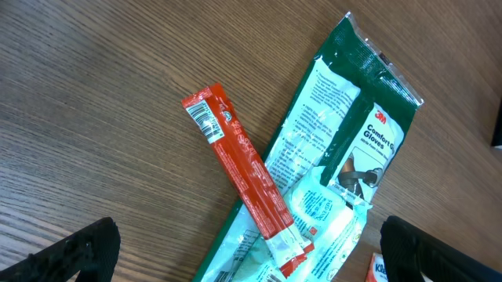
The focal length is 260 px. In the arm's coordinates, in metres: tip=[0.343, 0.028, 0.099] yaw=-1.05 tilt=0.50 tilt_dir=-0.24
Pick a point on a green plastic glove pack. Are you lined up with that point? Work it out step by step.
Green plastic glove pack: pixel (345, 149)
Going straight down, the gripper lands at: (199, 170)
Error right in the image ≈ 0.130 m
Error up in the image ≈ 0.014 m
Image right, in the arm's axes = (cos(yaw), sin(yaw)) = (cos(-1.05), sin(-1.05)) = (0.498, -0.867)
Image up, in the arm's axes = (-sin(yaw), cos(yaw)) = (0.867, 0.498)
Move = error right × image right + error up × image up = 0.130 × (0.498, -0.867) + 0.014 × (0.867, 0.498) = (0.077, -0.106) m
Goal = tip + move = (0.343, 0.028) + (0.077, -0.106) = (0.420, -0.078) m
Distance to move = √(0.077² + (-0.106)²) = 0.131 m
Lined up (within 0.02 m)? 0.131 ≥ 0.02, so no
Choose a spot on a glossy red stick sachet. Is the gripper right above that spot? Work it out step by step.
Glossy red stick sachet: pixel (243, 176)
Going straight down, the gripper lands at: (199, 170)
Error right in the image ≈ 0.029 m
Error up in the image ≈ -0.002 m
Image right, in the arm's axes = (cos(yaw), sin(yaw)) = (cos(-1.05), sin(-1.05)) = (0.498, -0.867)
Image up, in the arm's axes = (-sin(yaw), cos(yaw)) = (0.867, 0.498)
Move = error right × image right + error up × image up = 0.029 × (0.498, -0.867) + (-0.002) × (0.867, 0.498) = (0.013, -0.026) m
Goal = tip + move = (0.343, 0.028) + (0.013, -0.026) = (0.356, 0.002) m
Distance to move = √(0.013² + (-0.026)²) = 0.029 m
Lined up (within 0.02 m)? 0.029 ≥ 0.02, so no
